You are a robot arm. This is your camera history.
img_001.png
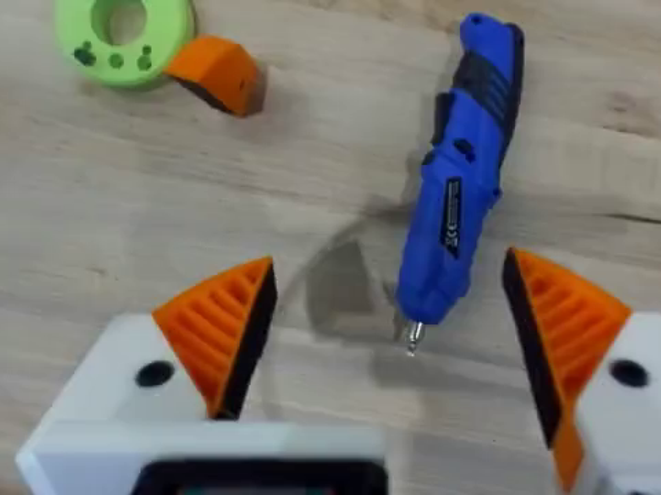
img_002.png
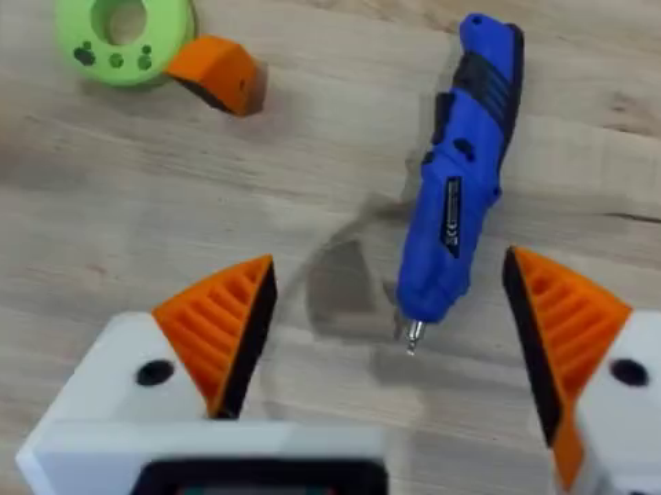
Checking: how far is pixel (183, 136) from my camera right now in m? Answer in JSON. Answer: {"result_m": 0.369}
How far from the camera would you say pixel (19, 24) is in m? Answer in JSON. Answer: {"result_m": 0.377}
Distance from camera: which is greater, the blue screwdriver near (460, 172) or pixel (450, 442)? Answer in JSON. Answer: {"result": "pixel (450, 442)"}
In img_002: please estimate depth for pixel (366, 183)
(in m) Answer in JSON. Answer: {"result_m": 0.358}
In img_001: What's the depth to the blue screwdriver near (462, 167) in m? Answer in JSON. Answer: {"result_m": 0.310}
